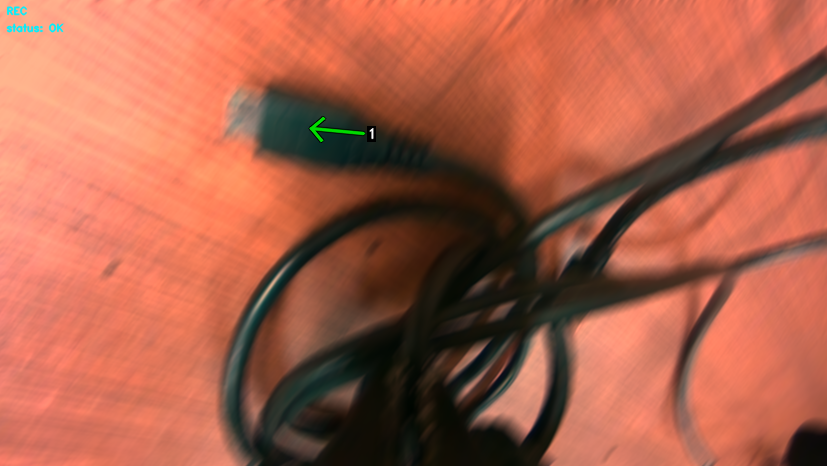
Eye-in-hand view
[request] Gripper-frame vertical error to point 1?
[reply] 53 mm up
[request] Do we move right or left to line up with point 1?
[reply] left
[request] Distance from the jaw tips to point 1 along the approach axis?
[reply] ~21 mm
